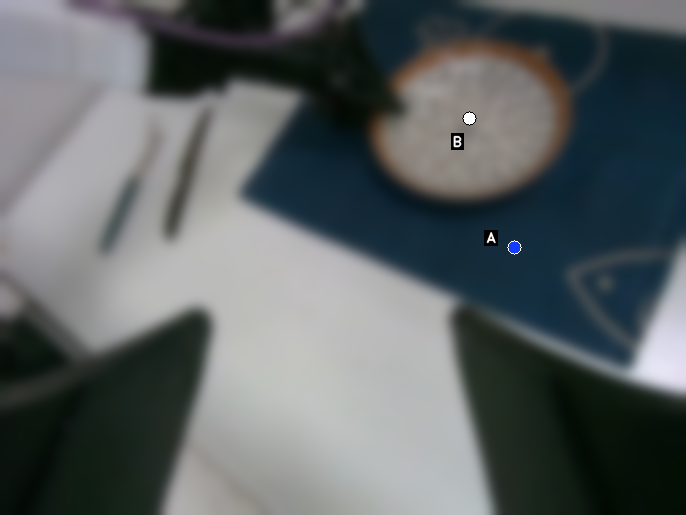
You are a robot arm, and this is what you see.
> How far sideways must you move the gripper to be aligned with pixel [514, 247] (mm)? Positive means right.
175
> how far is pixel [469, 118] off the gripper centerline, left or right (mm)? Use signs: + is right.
149
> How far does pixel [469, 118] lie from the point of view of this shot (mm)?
480
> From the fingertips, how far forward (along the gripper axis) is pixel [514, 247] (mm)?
198
